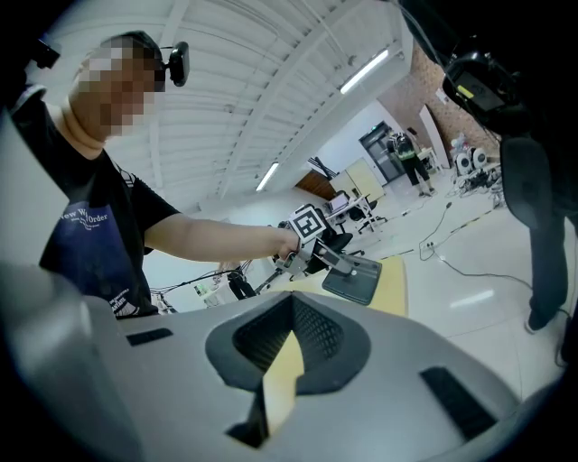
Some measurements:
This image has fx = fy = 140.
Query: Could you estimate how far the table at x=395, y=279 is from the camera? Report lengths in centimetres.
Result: 25.3
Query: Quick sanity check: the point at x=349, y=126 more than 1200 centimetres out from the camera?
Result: No
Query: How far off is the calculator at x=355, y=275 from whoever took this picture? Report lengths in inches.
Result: 12.2
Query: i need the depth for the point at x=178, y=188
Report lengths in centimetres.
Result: 235.0
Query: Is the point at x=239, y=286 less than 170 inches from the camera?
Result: Yes
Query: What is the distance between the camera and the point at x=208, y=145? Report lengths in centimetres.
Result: 195.7
